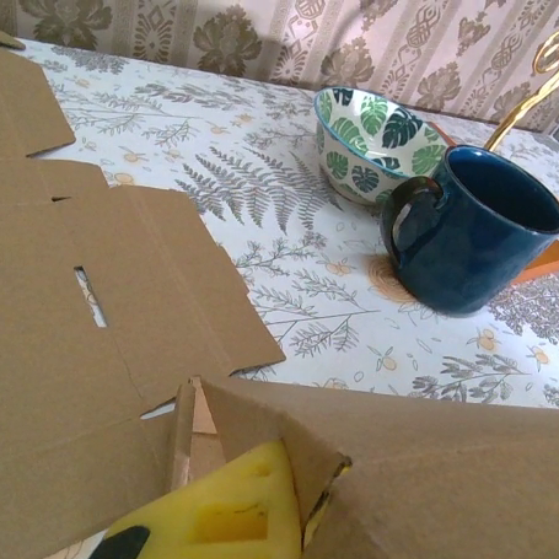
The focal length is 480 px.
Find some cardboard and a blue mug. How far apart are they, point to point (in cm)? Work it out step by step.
Cardboard: pixel (26, 447), depth ≈ 18.6 cm
Blue mug: pixel (463, 227), depth ≈ 28.8 cm
Difference across the image ≈ 23.0 cm
Depth difference = 28.8 - 18.6 = 10.2 cm
Distance = √(difference across the image² + depth difference²) = √(23.0² + 10.2²) = 25.2 cm
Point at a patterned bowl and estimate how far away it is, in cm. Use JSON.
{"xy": [376, 144], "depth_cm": 42.8}
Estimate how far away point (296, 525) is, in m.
0.065
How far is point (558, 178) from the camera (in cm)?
60.5
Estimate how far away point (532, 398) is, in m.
0.311
